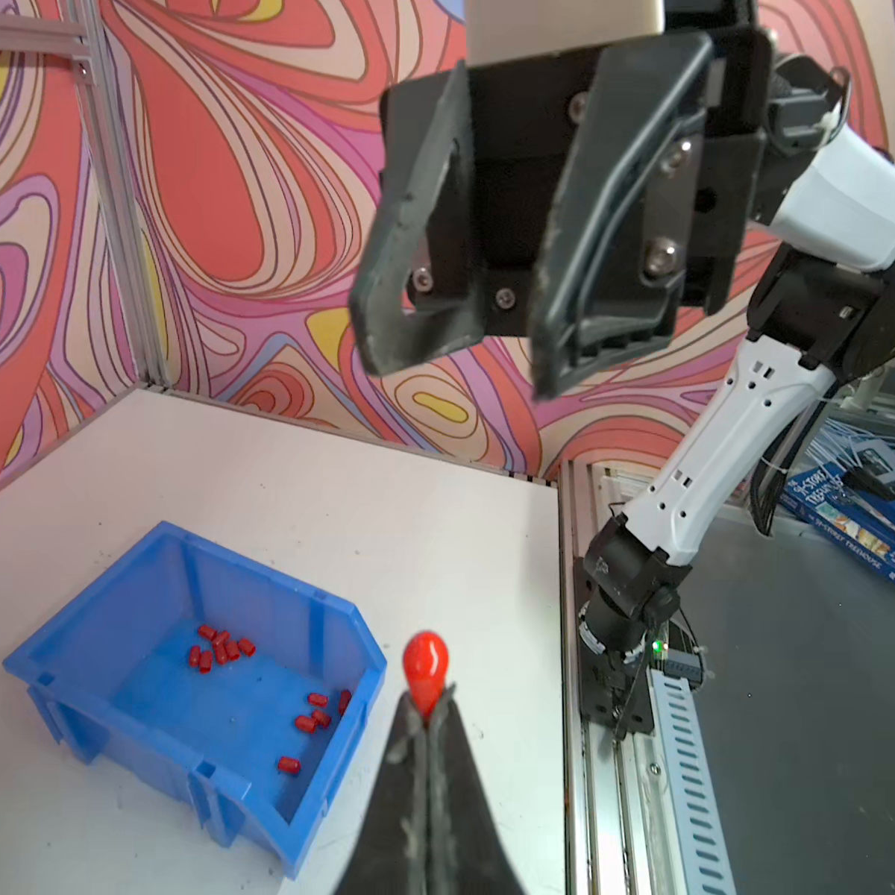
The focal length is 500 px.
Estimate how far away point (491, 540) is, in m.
0.663
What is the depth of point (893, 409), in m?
1.077
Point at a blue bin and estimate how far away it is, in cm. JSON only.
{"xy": [159, 588], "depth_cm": 47.5}
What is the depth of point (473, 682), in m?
0.508
